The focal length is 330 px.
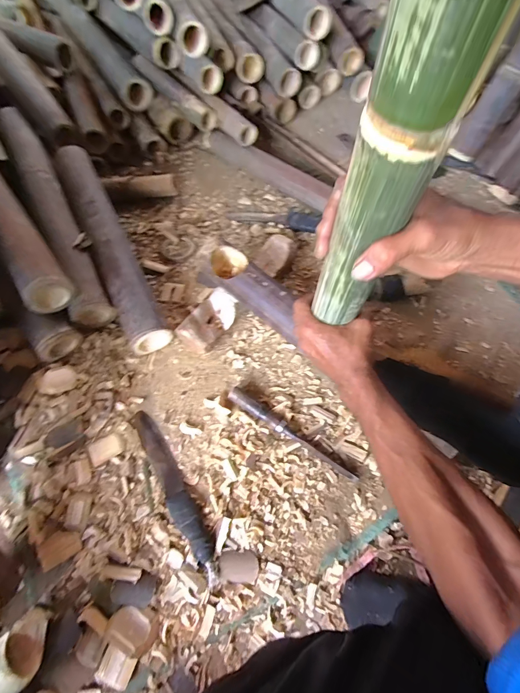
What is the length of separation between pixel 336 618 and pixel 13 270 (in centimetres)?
70.9

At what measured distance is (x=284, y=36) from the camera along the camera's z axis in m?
0.882

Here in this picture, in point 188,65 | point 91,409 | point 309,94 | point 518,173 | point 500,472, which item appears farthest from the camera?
point 309,94

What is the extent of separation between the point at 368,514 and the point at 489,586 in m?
0.273

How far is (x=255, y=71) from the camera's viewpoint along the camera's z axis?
2.815ft

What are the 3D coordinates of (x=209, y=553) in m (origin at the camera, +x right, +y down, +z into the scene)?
(-0.070, 0.288, 0.464)

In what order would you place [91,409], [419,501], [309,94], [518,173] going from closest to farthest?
[419,501] → [91,409] → [518,173] → [309,94]

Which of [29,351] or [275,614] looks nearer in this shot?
[275,614]

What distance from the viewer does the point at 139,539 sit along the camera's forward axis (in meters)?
0.484

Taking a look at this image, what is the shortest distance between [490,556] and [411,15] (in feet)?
1.153

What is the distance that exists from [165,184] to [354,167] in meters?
0.681

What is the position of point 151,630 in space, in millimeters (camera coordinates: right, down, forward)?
(-141, 368, 431)

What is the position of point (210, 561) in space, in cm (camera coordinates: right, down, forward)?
(-6.9, 29.7, 46.0)

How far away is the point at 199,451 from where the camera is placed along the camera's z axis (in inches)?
21.61

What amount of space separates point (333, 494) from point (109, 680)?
367 millimetres

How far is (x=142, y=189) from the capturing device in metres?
0.799

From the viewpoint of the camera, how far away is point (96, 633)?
42.8cm

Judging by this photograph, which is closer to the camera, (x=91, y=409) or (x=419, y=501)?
(x=419, y=501)

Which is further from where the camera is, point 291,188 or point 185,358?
point 291,188

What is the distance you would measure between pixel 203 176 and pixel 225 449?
0.687m

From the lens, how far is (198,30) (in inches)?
29.32

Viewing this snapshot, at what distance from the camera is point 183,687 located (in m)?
0.413

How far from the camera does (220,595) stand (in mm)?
450
